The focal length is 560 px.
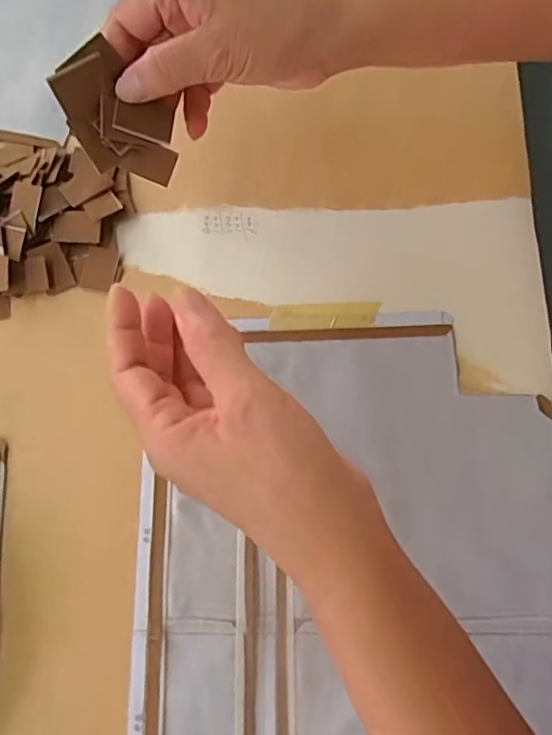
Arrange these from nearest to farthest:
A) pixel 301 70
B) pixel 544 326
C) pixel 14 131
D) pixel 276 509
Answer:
1. pixel 276 509
2. pixel 301 70
3. pixel 544 326
4. pixel 14 131

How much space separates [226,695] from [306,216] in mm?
292

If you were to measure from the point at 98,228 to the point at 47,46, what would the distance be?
0.16 metres

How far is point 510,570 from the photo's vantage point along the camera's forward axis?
306 mm

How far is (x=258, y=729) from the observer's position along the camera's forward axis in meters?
0.31

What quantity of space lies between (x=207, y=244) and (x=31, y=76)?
189mm

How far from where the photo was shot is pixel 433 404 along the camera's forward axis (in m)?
0.34

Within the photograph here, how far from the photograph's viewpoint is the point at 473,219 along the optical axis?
1.199ft

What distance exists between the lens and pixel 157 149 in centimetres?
32.2

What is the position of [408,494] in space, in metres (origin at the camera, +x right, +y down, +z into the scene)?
(0.077, 0.073, 0.322)

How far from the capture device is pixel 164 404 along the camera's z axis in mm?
239

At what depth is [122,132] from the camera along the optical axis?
30.9 centimetres

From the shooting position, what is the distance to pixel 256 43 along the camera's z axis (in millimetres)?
276

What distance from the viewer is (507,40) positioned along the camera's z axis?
0.32m

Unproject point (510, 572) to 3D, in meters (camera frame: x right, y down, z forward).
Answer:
(0.129, 0.112, 0.306)

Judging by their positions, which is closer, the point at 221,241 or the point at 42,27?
the point at 221,241

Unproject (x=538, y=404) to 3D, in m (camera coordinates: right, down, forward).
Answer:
(0.157, 0.022, 0.334)

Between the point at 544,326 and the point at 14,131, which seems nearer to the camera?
the point at 544,326

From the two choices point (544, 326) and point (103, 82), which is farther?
point (544, 326)

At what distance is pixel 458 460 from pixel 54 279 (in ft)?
0.91

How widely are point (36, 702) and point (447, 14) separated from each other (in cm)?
44.7

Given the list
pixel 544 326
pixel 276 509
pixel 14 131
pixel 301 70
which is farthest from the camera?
pixel 14 131

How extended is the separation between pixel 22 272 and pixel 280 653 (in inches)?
11.13
